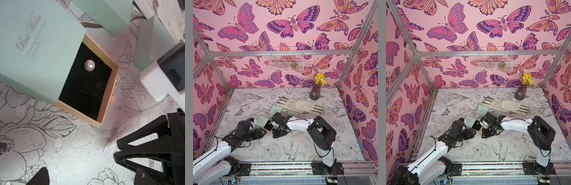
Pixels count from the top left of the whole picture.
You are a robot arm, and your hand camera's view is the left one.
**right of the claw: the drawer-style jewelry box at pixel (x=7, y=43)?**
no

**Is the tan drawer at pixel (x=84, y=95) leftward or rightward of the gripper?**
left

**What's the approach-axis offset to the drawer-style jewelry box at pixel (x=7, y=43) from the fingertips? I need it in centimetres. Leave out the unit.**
5.3

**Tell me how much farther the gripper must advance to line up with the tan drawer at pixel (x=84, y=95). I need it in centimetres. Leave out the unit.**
8.8

